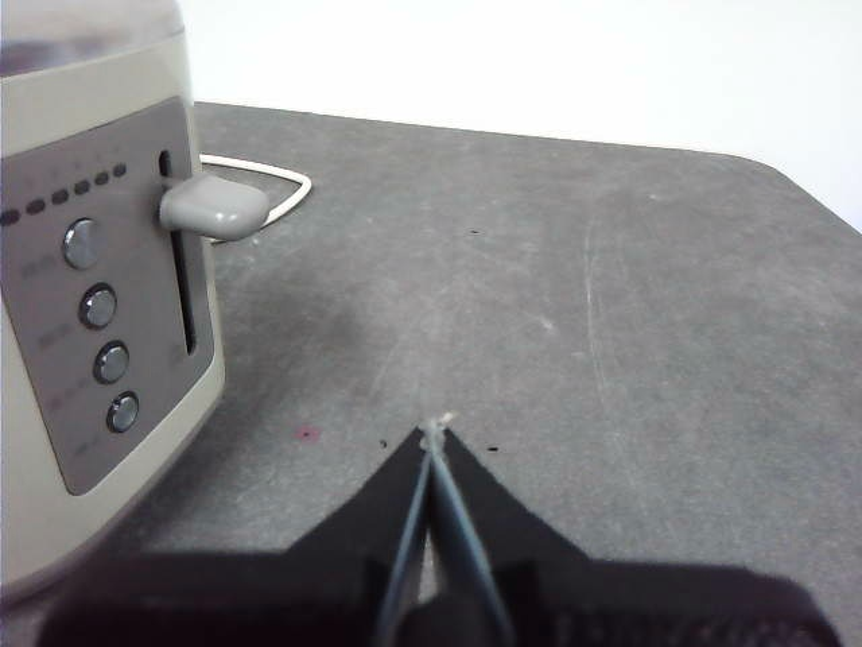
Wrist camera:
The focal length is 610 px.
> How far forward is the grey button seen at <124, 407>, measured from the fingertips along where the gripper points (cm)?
6.3
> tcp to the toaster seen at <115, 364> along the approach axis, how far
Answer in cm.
6.0
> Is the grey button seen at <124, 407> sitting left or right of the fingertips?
left
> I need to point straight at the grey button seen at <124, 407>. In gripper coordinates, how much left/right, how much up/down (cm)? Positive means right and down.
-10.5, 2.7
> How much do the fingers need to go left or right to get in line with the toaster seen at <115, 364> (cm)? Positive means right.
-10.3
